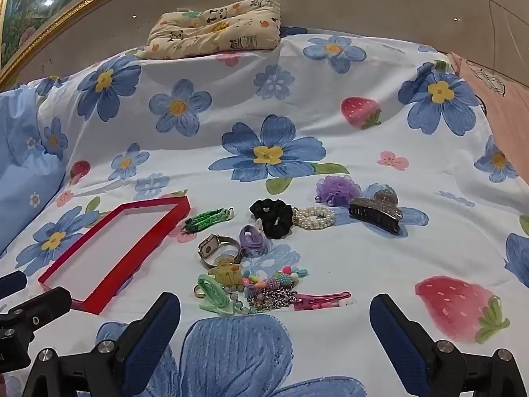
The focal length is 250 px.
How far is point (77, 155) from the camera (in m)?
0.641
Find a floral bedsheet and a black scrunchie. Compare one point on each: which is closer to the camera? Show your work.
Floral bedsheet: at (331, 118), depth ~ 61.4 cm
Black scrunchie: at (275, 213), depth ~ 36.3 cm
Depths: 36.3 < 61.4
Closer: black scrunchie
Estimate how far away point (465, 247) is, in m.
0.274
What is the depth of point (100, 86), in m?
0.541
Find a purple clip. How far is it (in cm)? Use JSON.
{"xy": [253, 242], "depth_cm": 33.3}
